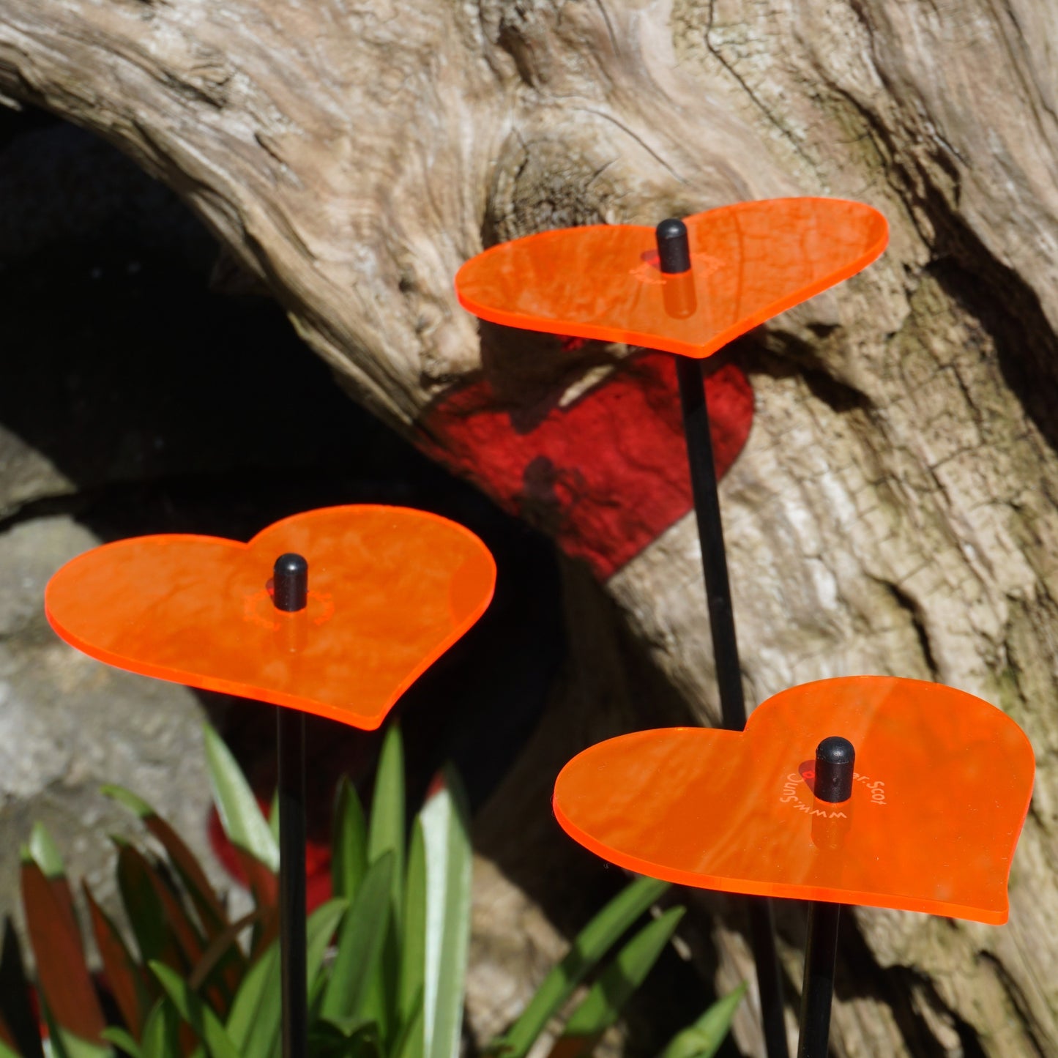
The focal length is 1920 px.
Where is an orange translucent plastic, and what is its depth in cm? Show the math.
Location: (804, 841)
Endpoints: (554, 803), (1029, 799)
Apparent size = sqrt((1029 - 554)**2 + (803 - 799)**2) = 475 px
Physical size ~ 18.9 cm
Distance from the camera = focal length * physical size / apparent size = 1920 * 18.9 / 475 = 76.4 cm
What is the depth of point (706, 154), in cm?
107.9
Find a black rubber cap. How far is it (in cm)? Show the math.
Location: (835, 769)
Endpoints: (832, 803), (837, 735)
Apparent size = sqrt((837 - 832)**2 + (803 - 735)**2) = 68 px
Physical size ~ 2.6 cm
Distance from the camera = focal length * physical size / apparent size = 1920 * 2.6 / 68 = 73.4 cm
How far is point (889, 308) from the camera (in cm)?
111.0
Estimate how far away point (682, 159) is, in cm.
107.6
